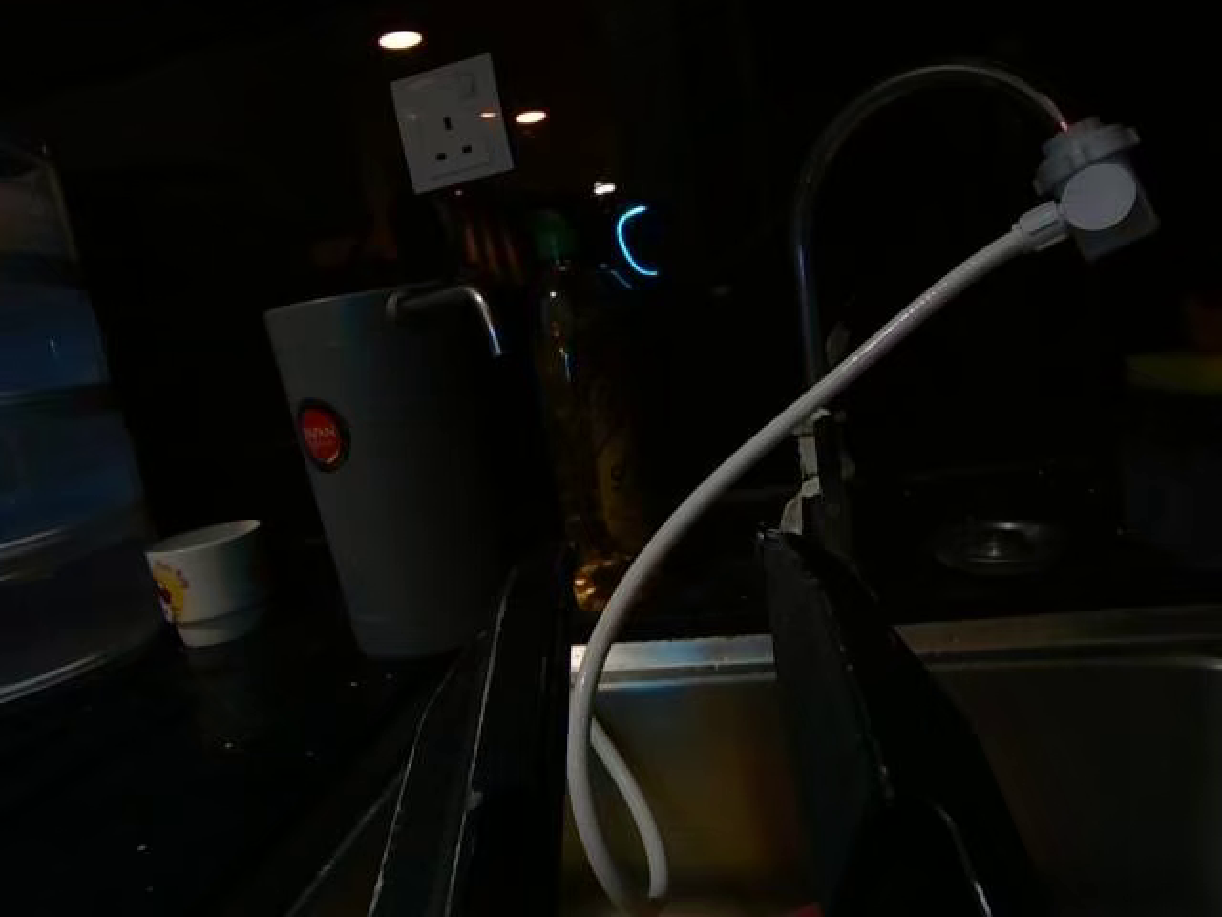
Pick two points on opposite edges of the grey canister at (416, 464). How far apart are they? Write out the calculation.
True span ~ 12.2 cm
Endpoints: (314, 491), (494, 444)
Span in pixels = sqrt((494 - 314)**2 + (491 - 444)**2) = 186 px
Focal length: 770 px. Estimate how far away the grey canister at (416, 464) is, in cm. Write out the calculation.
Distance from the camera = focal length * true span / span in pixels = 770 * 12.2 / 186 = 50.5 cm
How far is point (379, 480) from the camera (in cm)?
49.2
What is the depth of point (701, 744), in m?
0.485
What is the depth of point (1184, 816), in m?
0.420
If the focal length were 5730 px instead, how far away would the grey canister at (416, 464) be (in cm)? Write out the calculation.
Distance from the camera = focal length * true span / span in pixels = 5730 * 12.2 / 186 = 375.8 cm
